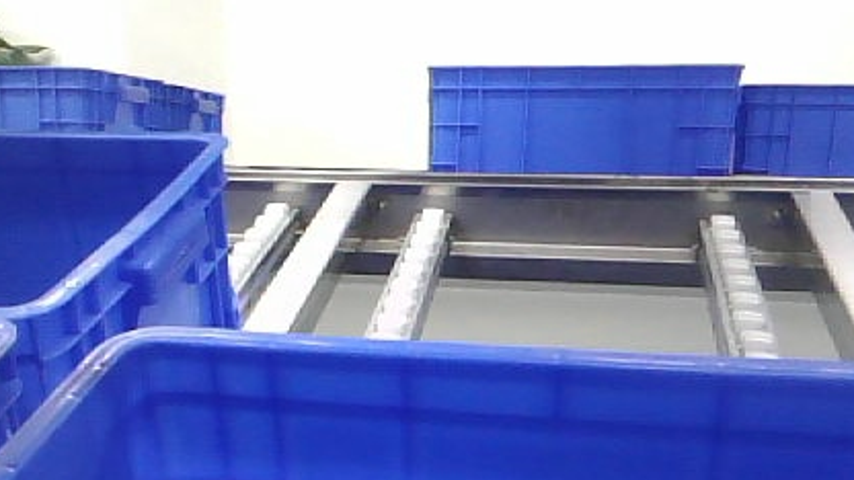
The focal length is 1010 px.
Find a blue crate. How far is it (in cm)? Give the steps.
Pixel: (625, 117)
Edges: (432, 121), (735, 121)
Size in pixels = 735 - 432 = 303 px
Real size: about 41.9 cm
Depth = focal length * real size / size in pixels = 1010 * 41.9 / 303 = 139.7 cm
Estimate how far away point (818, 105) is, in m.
1.67
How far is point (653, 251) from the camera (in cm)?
108.7
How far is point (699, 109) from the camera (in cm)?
140.3
